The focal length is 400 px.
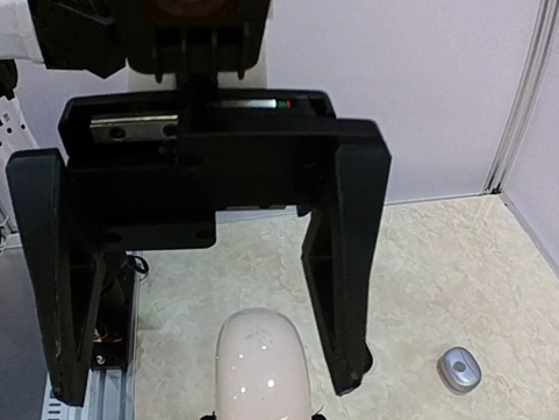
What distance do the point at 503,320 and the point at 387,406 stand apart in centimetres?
24.0

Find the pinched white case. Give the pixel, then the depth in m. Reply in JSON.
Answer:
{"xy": [259, 393], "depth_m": 0.073}

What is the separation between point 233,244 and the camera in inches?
25.11

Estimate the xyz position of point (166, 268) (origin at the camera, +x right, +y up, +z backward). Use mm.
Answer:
(-176, -90, -597)

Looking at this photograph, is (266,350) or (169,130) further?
(169,130)

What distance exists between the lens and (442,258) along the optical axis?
61.7cm

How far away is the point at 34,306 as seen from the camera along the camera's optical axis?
20.62 inches

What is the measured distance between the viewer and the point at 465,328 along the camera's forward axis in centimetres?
51.5

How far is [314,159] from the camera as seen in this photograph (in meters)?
0.14

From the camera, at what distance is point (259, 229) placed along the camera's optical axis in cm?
66.6

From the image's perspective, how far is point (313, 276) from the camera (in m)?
0.16

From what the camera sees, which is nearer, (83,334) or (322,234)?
(83,334)

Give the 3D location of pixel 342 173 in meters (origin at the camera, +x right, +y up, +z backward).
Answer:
(0.020, 0.012, -0.127)

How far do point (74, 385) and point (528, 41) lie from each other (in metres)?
0.80

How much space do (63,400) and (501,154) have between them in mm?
859

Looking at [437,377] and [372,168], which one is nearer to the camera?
[372,168]

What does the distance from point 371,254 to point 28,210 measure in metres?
0.11

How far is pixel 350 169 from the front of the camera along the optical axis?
128mm
